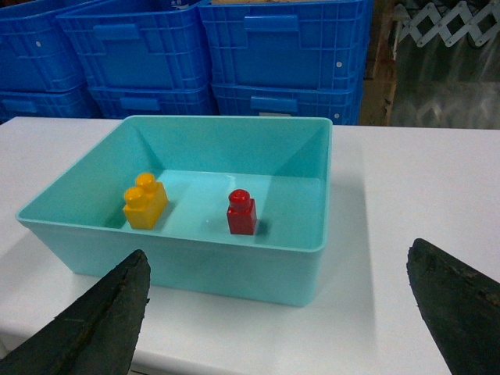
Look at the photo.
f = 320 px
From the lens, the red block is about thirty-nine centimetres away.
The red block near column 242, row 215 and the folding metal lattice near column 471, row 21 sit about one hundred thirty-four centimetres from each other.
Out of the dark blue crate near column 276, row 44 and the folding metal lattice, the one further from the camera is the folding metal lattice.
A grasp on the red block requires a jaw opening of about four centimetres.
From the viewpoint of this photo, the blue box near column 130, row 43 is sixty-six centimetres away.
